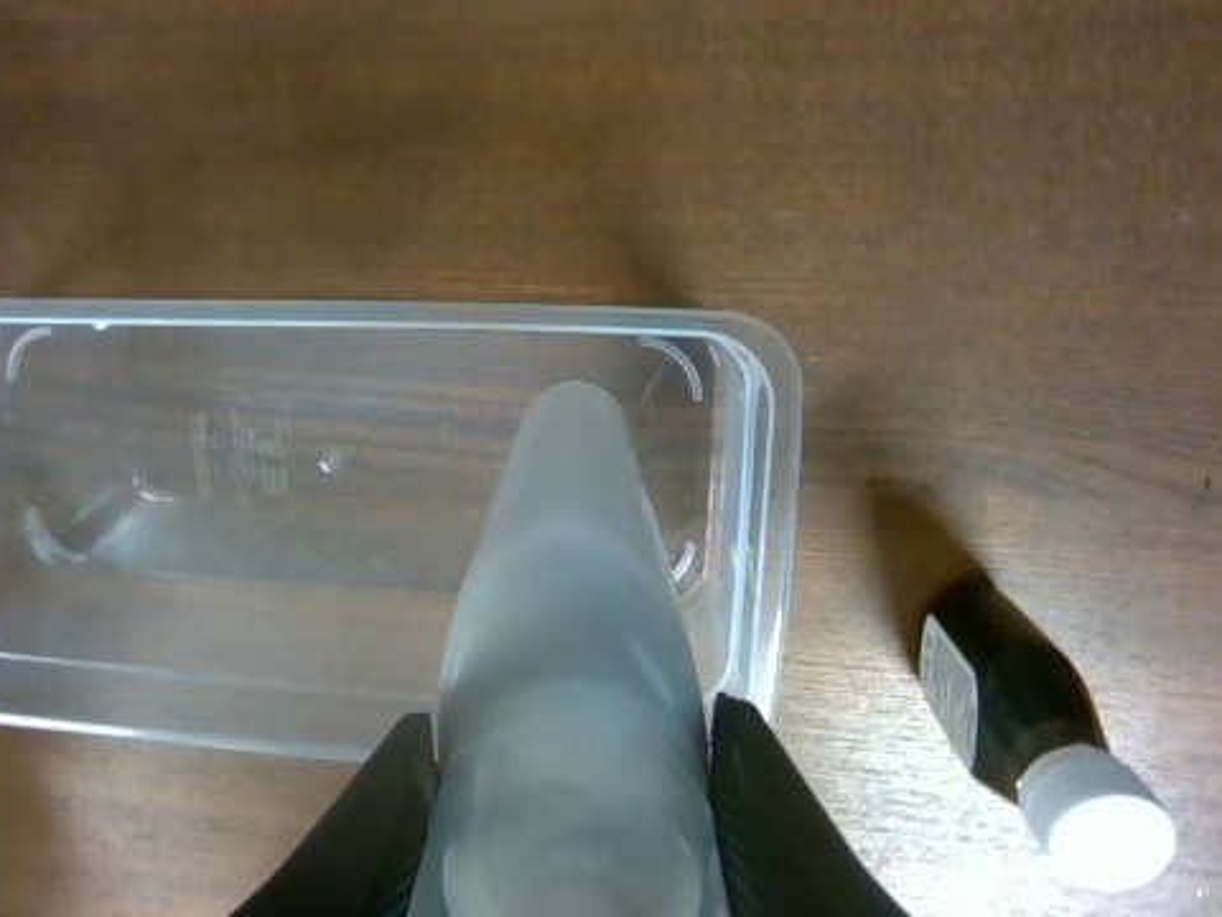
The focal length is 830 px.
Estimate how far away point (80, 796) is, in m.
0.393
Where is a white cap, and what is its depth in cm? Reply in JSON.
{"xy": [1095, 818], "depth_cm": 20.5}
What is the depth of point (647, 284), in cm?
29.5
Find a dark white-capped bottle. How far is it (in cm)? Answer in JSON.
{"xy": [1006, 691], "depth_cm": 24.5}
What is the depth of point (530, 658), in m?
0.093
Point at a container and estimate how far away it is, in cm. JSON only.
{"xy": [108, 513], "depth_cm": 35.1}
